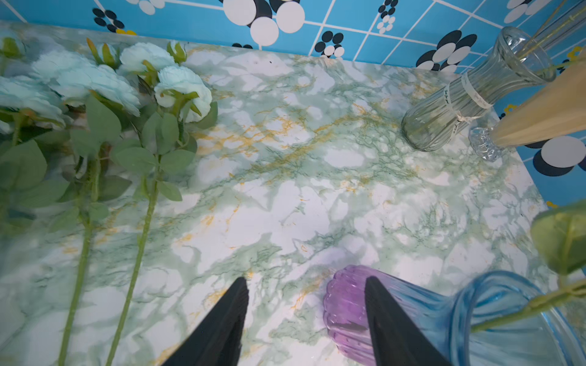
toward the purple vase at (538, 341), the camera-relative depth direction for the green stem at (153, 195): closer
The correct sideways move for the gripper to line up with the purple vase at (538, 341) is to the right.
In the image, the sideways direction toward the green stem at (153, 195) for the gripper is left.
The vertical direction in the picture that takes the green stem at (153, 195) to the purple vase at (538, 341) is down.
